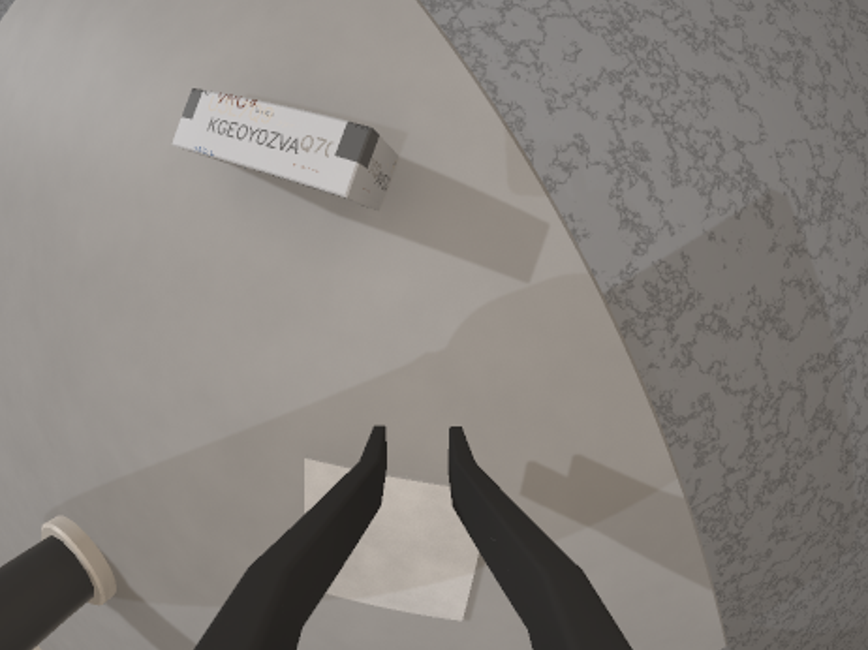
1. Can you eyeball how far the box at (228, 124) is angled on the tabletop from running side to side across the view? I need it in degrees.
Approximately 20 degrees.
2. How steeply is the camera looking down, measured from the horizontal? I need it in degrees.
Approximately 79 degrees.
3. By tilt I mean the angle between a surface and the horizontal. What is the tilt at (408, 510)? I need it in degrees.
Approximately 0 degrees.
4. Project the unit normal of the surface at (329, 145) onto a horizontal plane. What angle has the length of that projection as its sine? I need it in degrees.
Approximately 0 degrees.
